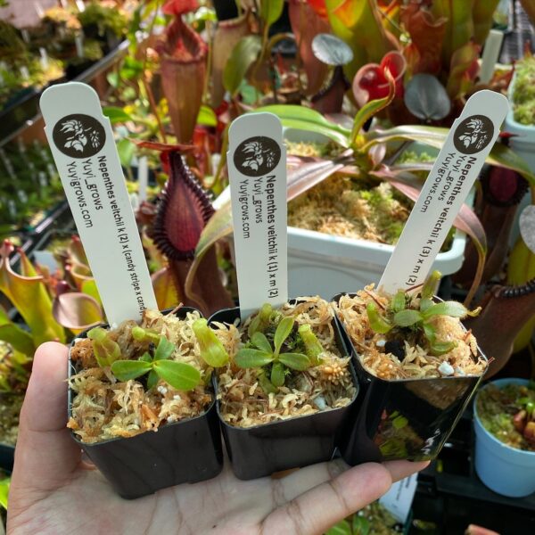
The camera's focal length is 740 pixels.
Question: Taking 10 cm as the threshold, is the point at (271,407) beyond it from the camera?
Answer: yes

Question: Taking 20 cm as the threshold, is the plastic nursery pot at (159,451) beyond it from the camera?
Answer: yes

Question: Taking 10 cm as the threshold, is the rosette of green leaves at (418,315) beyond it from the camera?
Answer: yes

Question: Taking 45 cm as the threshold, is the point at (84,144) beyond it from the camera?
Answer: no

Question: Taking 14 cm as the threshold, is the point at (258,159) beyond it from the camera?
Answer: yes

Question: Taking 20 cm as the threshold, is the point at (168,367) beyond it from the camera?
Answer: yes

